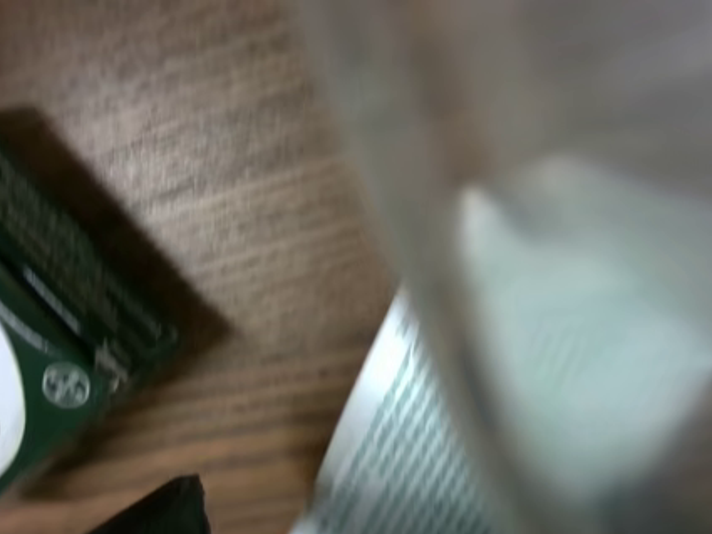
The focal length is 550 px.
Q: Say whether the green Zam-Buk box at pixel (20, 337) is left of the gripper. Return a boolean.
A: True
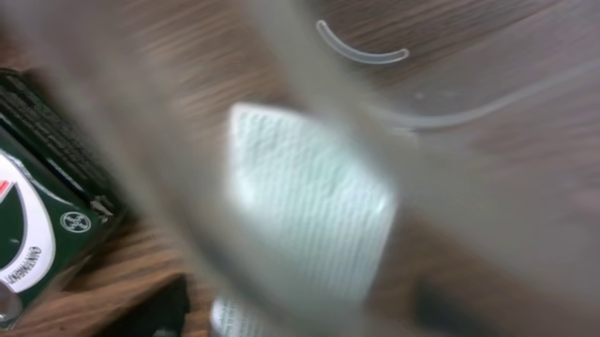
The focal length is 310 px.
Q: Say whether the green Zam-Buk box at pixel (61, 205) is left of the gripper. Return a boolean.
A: True
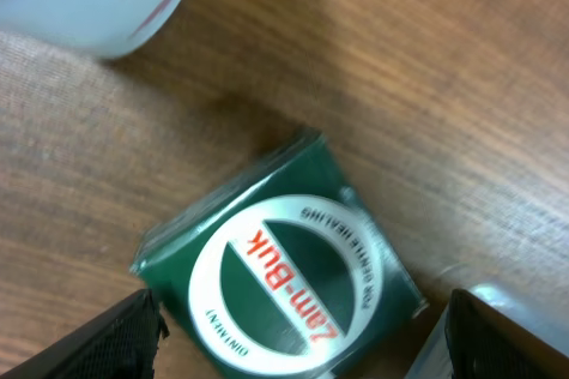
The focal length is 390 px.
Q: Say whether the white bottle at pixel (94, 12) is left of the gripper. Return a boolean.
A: True
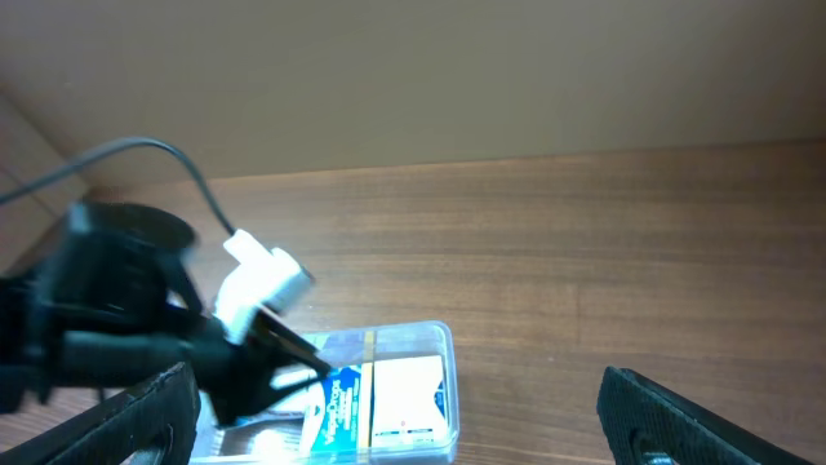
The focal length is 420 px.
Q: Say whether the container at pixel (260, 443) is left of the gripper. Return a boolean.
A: True
